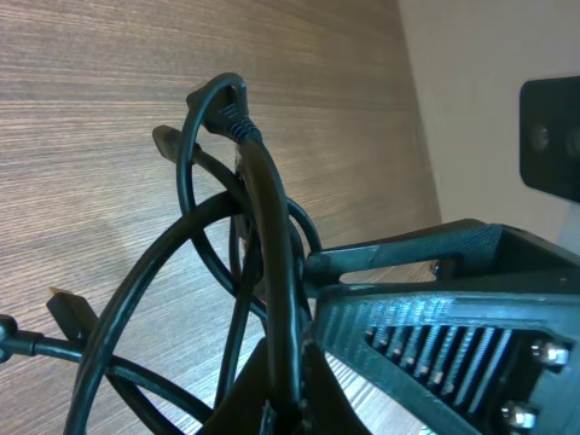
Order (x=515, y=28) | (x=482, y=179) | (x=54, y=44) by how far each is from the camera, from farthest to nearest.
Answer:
(x=482, y=179) > (x=515, y=28) > (x=54, y=44)

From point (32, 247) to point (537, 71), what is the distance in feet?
2.406

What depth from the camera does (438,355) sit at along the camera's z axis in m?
0.111

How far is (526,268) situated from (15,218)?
0.953 ft

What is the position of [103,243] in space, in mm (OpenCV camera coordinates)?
(-142, 20, 297)

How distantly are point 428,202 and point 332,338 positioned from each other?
0.690 m

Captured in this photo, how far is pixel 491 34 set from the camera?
66.1cm

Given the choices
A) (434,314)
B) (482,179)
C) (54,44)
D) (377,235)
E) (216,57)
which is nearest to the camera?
(434,314)

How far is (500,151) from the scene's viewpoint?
0.691 metres

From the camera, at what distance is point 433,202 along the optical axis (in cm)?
76.5

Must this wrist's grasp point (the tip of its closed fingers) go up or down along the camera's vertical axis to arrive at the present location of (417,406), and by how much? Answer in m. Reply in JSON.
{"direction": "down", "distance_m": 0.021}

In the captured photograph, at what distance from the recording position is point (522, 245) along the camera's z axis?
0.141 meters

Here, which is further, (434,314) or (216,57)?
(216,57)

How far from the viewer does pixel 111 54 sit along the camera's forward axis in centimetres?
31.7

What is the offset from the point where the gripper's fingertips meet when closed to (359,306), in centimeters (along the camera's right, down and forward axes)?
(2.0, -0.9, 1.4)

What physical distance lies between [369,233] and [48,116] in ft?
1.404

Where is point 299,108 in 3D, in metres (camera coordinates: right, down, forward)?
(0.012, -0.136, 0.488)

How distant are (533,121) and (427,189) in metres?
0.632

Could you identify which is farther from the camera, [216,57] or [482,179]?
[482,179]

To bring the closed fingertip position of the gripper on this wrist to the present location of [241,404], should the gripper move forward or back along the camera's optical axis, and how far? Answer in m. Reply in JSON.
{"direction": "back", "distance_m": 0.033}

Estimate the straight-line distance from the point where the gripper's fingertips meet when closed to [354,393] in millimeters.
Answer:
467

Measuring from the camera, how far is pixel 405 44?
0.748m

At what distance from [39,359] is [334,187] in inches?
14.74

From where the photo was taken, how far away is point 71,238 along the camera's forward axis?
28.1 cm

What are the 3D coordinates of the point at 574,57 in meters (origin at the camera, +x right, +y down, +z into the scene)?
(0.441, -0.248, 0.599)

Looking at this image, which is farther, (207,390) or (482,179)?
(482,179)

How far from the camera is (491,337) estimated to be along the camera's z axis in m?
0.108
